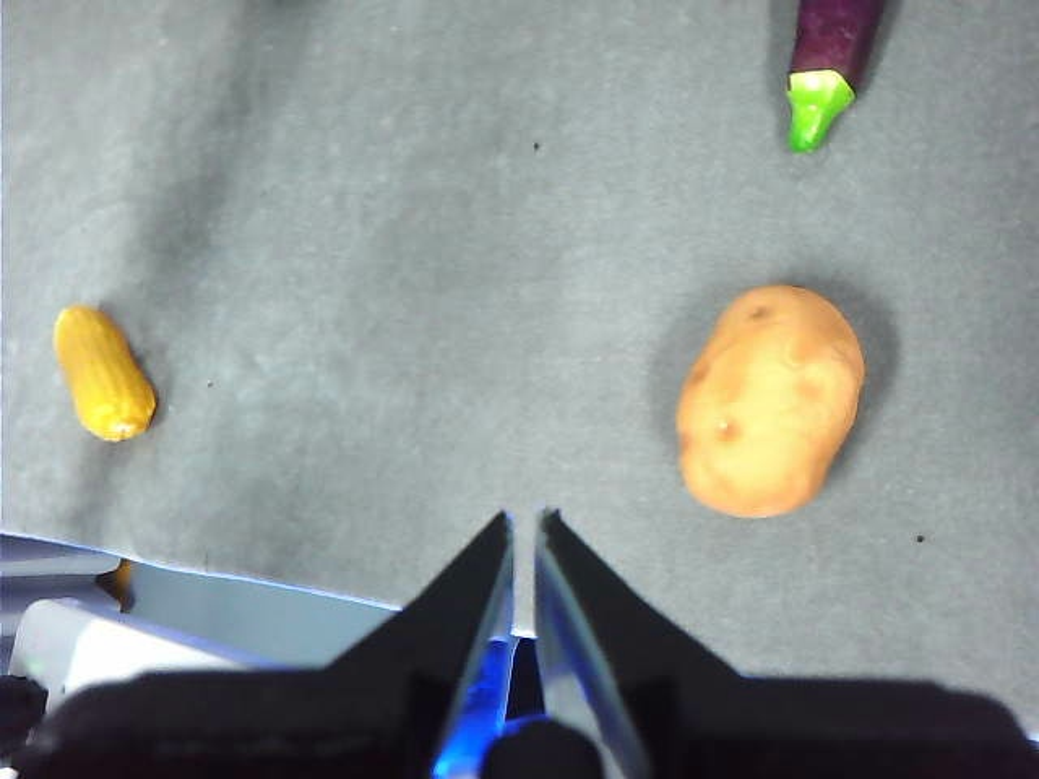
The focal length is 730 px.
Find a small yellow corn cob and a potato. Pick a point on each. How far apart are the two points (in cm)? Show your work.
Small yellow corn cob: at (106, 374), depth ≈ 51.1 cm
Potato: at (771, 401), depth ≈ 26.5 cm
Gap across the image ≈ 38.3 cm
Depth gap = 51.1 - 26.5 = 24.6 cm
Straight-line distance = √(gap across the image² + depth gap²) = √(38.3² + 24.6²) = 45.5 cm
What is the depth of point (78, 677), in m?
0.518
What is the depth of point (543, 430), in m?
0.375
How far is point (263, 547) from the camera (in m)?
0.456
